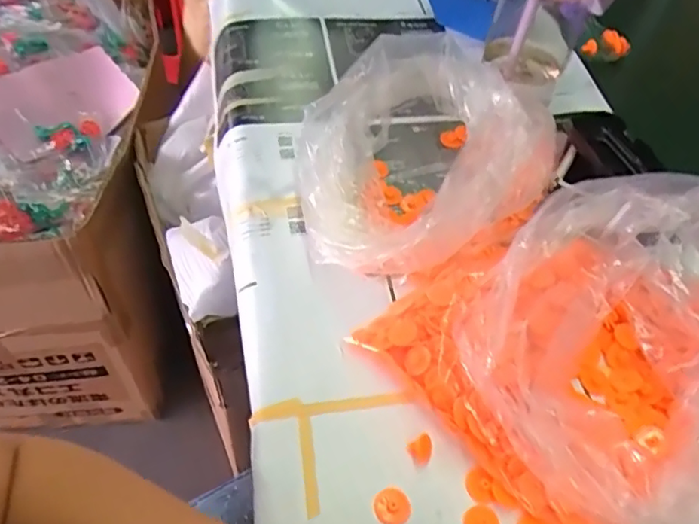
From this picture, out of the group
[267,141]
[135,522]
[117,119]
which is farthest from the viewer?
[117,119]

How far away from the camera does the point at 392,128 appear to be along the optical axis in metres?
0.56

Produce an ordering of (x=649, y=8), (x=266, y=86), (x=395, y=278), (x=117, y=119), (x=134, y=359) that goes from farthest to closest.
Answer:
(x=649, y=8) → (x=134, y=359) → (x=117, y=119) → (x=266, y=86) → (x=395, y=278)

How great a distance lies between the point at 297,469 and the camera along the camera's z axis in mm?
374

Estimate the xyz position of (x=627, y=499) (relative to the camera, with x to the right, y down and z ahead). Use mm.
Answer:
(155, 132, 318)

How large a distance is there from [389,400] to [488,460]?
0.08m

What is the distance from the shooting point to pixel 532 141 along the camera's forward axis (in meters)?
0.45

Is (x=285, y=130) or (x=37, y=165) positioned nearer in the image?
(x=285, y=130)

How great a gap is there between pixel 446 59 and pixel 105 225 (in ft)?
1.63

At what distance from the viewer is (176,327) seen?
0.94m

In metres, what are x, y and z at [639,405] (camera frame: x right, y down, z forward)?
(0.205, 0.102, 0.405)

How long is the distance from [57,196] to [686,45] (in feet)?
3.62

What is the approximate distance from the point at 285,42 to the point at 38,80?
0.46 metres

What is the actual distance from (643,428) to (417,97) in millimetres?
351

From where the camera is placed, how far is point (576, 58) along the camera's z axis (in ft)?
2.10

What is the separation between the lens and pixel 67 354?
876 mm

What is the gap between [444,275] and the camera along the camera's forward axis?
1.457 feet

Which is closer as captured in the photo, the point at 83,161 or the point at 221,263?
the point at 221,263

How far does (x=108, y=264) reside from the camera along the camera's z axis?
812 mm

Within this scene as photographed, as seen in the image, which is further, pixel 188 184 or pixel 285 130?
pixel 188 184

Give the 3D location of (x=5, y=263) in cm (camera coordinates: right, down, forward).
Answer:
(-41.7, 0.2, 69.2)

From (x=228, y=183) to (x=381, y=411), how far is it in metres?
0.25

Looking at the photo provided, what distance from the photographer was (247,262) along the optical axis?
0.47 m
